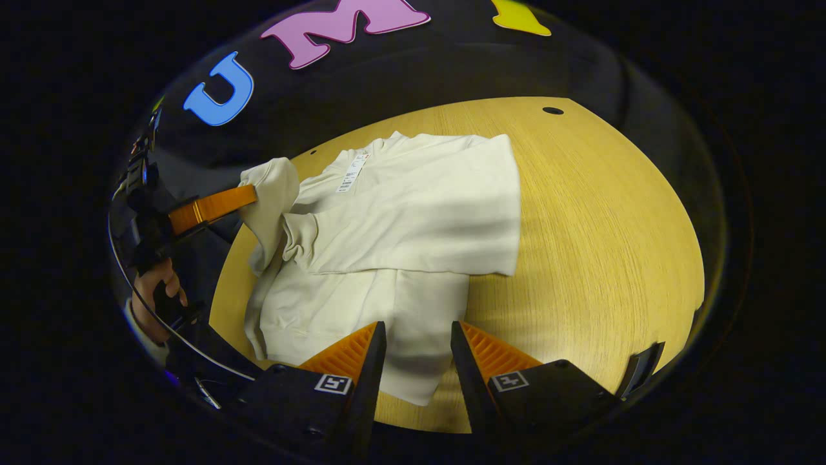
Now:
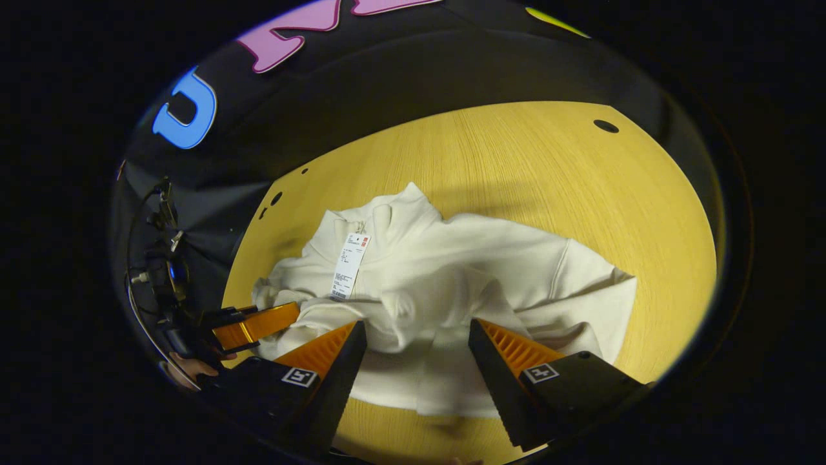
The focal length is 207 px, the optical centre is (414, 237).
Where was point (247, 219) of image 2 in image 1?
hidden
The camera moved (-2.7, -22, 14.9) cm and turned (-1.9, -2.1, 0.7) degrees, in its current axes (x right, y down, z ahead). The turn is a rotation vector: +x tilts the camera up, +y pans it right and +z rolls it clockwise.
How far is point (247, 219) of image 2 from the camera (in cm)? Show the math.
In image 1: hidden, so can't triangulate
Depth by eye ≈ 56.0 cm
